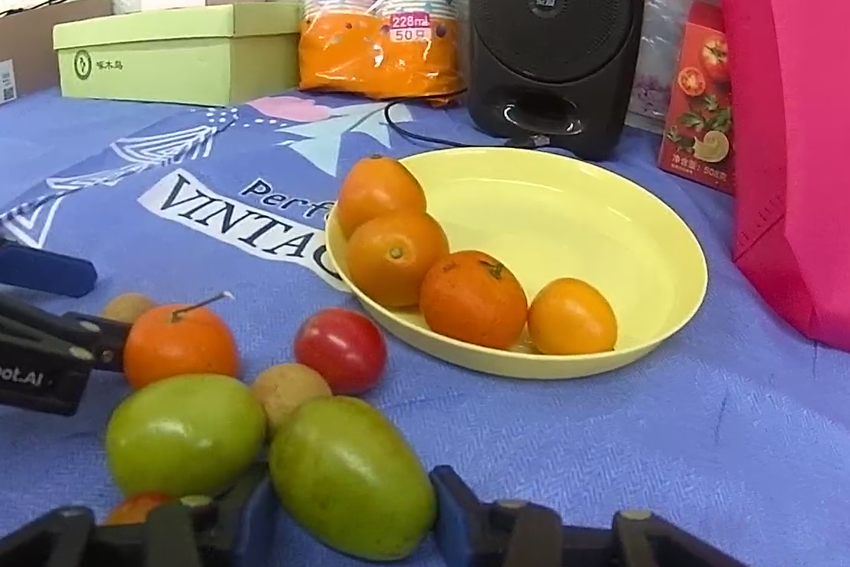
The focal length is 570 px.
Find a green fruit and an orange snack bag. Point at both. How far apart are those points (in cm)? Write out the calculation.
Green fruit: at (349, 480), depth ~ 11.5 cm
Orange snack bag: at (379, 29), depth ~ 39.9 cm
Gap in the image plane ~ 27.5 cm
Depth gap = 39.9 - 11.5 = 28.4 cm
Straight-line distance = sqrt(gap in the image plane**2 + depth gap**2) = sqrt(27.5**2 + 28.4**2) = 39.5 cm
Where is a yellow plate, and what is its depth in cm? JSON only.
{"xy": [548, 215], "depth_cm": 27.9}
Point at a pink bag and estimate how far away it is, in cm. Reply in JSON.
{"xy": [816, 211], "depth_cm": 18.0}
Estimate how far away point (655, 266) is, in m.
0.237
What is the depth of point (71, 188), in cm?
31.4
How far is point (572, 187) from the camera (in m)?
0.289
